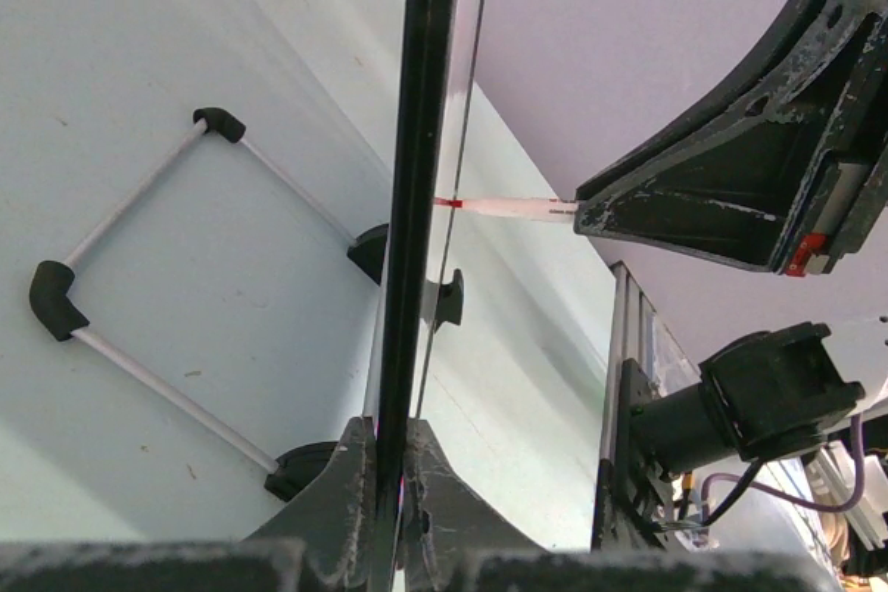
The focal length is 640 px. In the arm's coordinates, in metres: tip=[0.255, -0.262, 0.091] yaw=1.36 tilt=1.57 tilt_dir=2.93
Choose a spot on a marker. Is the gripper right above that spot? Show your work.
Marker: at (538, 209)
Where the gripper would land: (190, 548)
Error right in the picture ≈ 0.081 m
Error up in the picture ≈ 0.151 m
Picture right, in the arm's axes = (cos(yaw), sin(yaw)) = (cos(1.36), sin(1.36)) = (0.209, 0.978)
Picture up, in the arm's axes = (-sin(yaw), cos(yaw)) = (-0.978, 0.209)
Move = error right × picture right + error up × picture up = 0.081 × (0.209, 0.978) + 0.151 × (-0.978, 0.209) = (-0.131, 0.111) m
Goal = tip + move = (0.255, -0.262) + (-0.131, 0.111) = (0.124, -0.151) m
Length of the move = √((-0.131)² + 0.111²) = 0.172 m
Lined up (within 0.02 m)? 0.172 ≥ 0.02, so no
